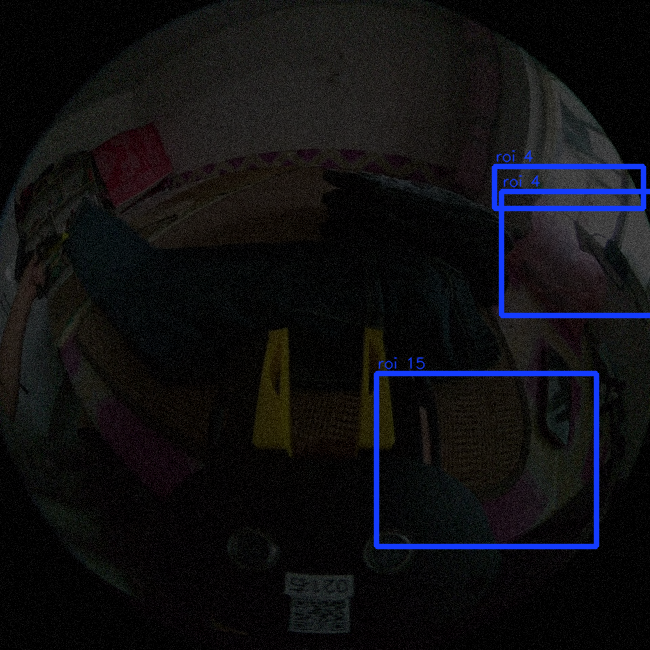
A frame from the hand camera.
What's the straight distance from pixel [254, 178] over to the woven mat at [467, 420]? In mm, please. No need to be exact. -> 1681
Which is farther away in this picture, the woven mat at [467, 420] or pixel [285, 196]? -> pixel [285, 196]
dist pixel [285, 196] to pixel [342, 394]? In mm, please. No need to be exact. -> 839
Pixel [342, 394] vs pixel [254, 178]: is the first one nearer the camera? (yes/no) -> Yes
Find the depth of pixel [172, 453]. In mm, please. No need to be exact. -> 143
